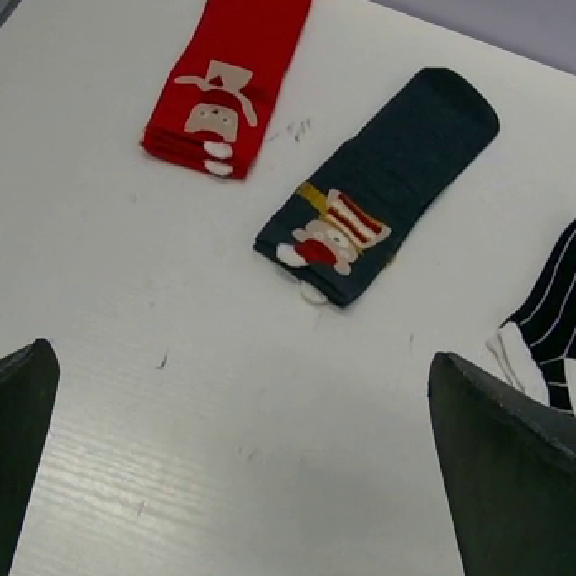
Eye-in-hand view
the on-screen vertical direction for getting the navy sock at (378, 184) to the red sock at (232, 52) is up
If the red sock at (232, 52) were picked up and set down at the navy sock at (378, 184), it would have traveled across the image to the right.
